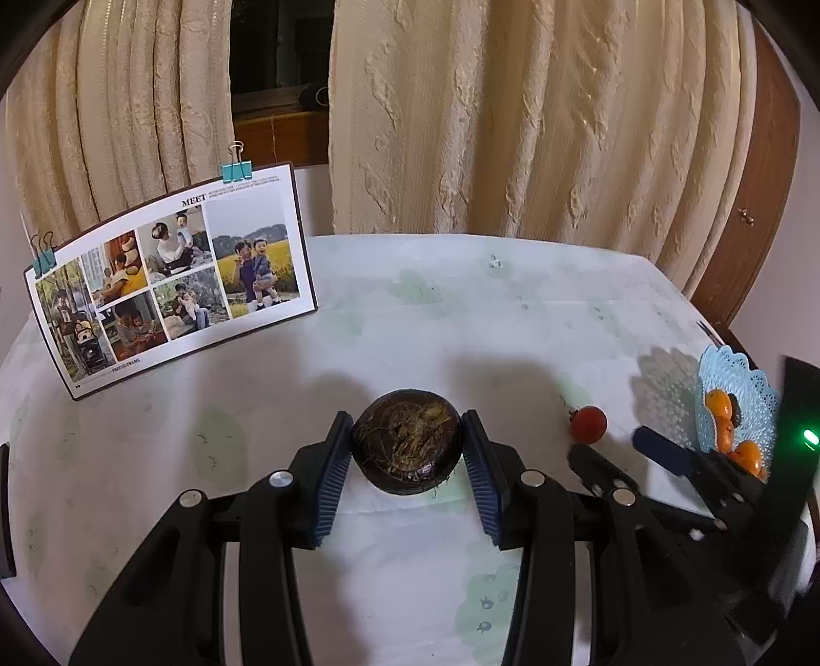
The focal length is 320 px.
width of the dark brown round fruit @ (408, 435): 4 cm
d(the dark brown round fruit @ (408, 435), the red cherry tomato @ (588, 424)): 16 cm
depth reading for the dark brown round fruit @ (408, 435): 10 cm
